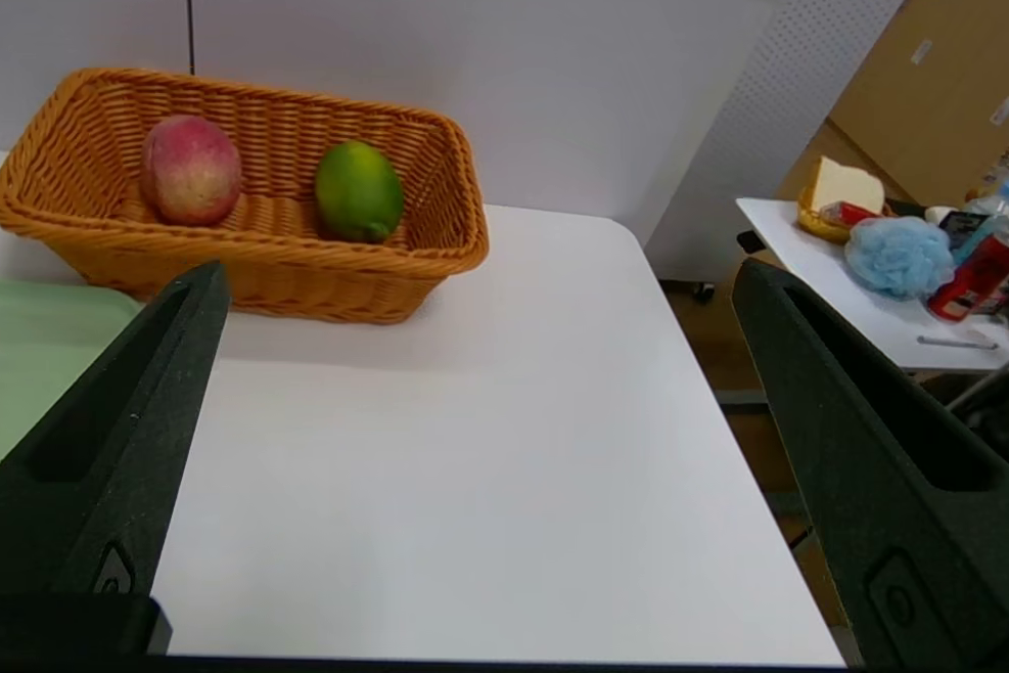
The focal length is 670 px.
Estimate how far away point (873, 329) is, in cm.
101.7
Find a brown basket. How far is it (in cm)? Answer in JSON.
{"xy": [63, 190], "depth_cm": 43.8}
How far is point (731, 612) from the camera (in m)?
0.366
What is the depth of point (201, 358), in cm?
11.4
